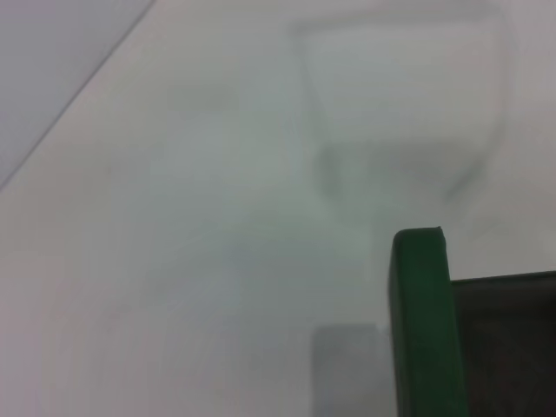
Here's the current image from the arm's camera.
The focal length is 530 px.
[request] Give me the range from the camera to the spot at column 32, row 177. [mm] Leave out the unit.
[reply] 386
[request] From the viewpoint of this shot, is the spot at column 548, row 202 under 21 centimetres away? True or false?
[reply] False
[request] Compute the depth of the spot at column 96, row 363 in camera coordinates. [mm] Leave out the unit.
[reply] 311
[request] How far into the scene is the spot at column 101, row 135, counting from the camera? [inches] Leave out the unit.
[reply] 15
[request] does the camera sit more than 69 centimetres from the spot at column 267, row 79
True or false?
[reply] False
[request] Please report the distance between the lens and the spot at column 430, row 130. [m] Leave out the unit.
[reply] 0.34
